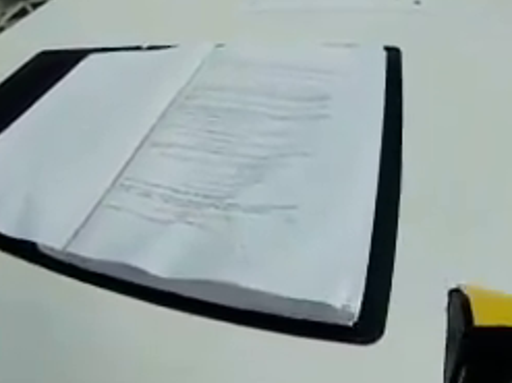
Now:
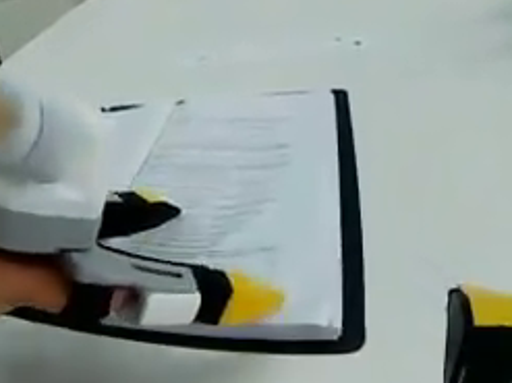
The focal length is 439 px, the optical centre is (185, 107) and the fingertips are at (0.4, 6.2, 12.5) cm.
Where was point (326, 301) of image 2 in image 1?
[345, 278]
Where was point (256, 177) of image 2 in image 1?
[289, 127]
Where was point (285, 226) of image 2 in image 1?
[313, 185]
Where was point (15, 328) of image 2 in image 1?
[20, 272]
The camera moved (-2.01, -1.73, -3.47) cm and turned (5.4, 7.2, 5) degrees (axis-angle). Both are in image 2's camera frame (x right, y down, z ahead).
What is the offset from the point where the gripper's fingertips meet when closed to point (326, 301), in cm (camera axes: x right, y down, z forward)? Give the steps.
Match in image 1: (345, 278)
Lens distortion: noticeable, but triangulation still works here
Corrected for the turn = (345, 278) rotated by (-5.4, -7.2, -5) degrees = (306, 307)
Shift in x = 306 - 326 = -20 px
Pixels from centre = 306 - 185 = 121 px
Depth = (focal length · move right - pixels from centre · move ahead) / shift = (439 · (-2.01) - 121 · (-3.47)) / (-20) = (-882.39 - (-419.87)) / (-20) = -462.52 / (-20) = 23.1 cm
Right of the camera ≈ 8.3 cm
Down from the camera ≈ 11.4 cm
From the fingertips = (right, down, depth) - fingertips = (8.3, 11.4, 23.1) - (0.4, 6.2, 12.5) = (7.9, 5.2, 10.6) cm
Between the fingers? no
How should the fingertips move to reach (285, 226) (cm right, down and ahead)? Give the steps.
Match in image 1: (313, 185)
Lens distortion: small
Corrected for the turn = (313, 185) rotated by (-5.4, -7.2, -5) degrees = (265, 217)
Shift in x = 265 - 285 = -20 px
Pixels from centre = 265 - 185 = 80 px
Depth = (focal length · move right - pixels from centre · move ahead) / shift = (439 · (-2.01) - 80 · (-3.47)) / (-20) = (-882.39 - (-277.6)) / (-20) = -604.79 / (-20) = 30.2 cm
Right of the camera ≈ 7.2 cm
Down from the camera ≈ 8.6 cm
From the fingertips = (right, down, depth) - fingertips = (7.2, 8.6, 30.2) - (0.4, 6.2, 12.5) = (6.8, 2.4, 17.7) cm
Between the fingers? no
